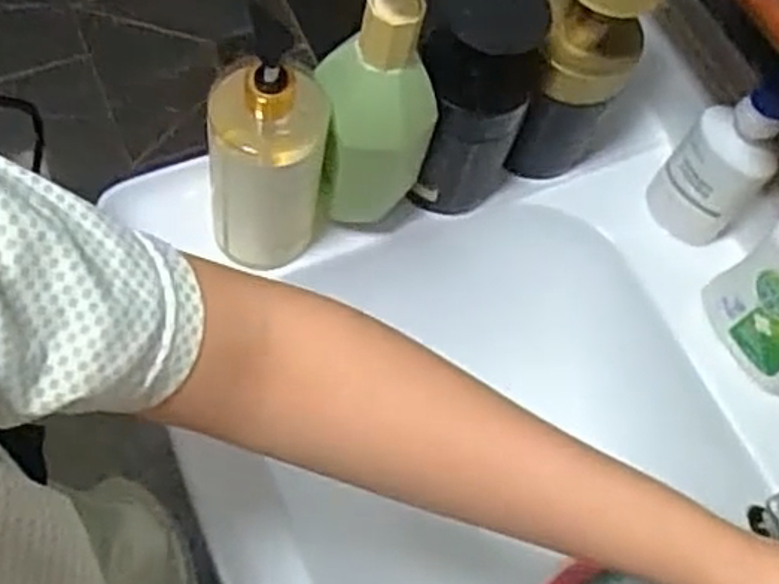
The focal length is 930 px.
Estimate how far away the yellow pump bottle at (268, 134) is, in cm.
61.1
